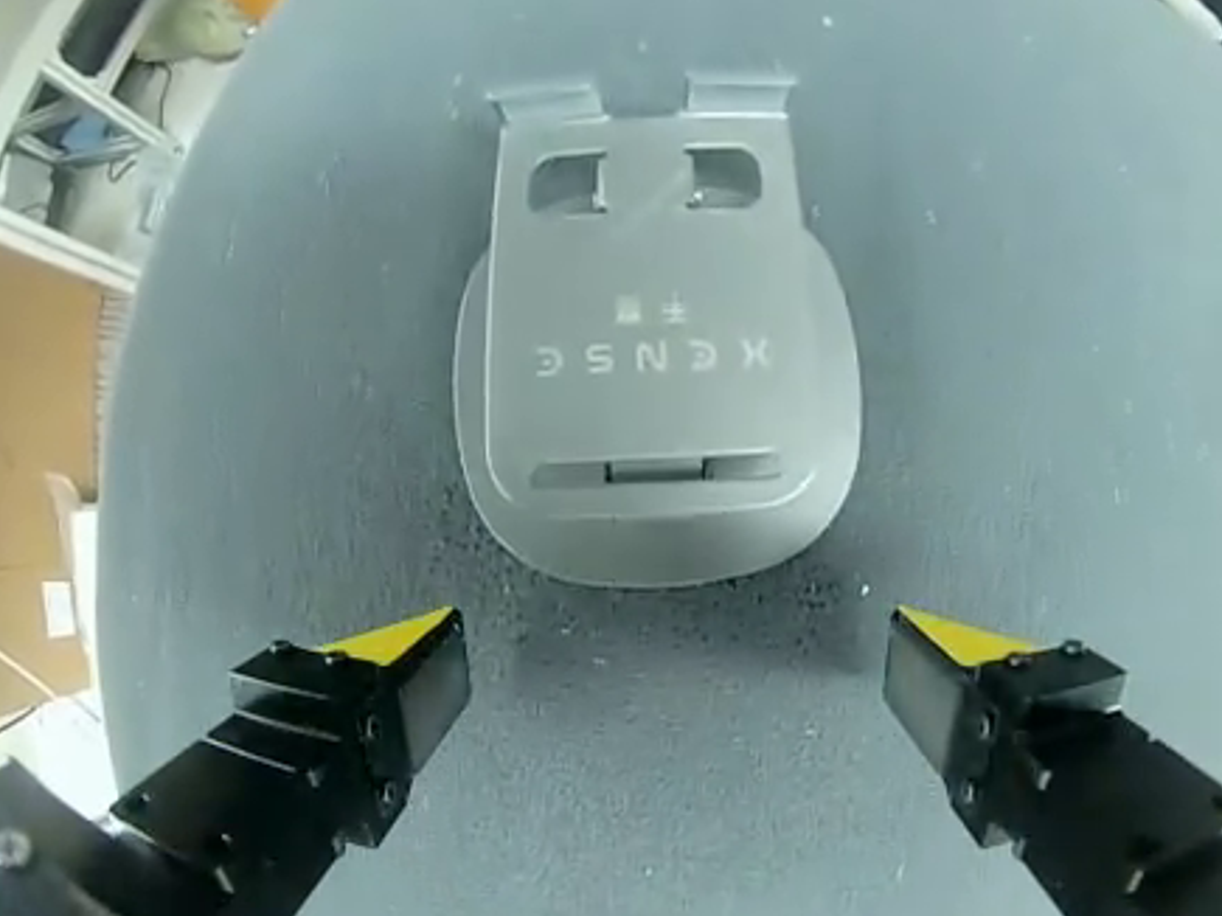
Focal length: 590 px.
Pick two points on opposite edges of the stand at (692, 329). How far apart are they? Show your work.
Real span ≈ 8.6 cm
Opposite edges: (455, 346), (850, 318)
Span in the image = √((850 − 455)² + (346 − 318)²) = 396 px
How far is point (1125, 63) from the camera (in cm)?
13.6
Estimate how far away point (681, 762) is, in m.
0.115
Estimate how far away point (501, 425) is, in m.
0.100
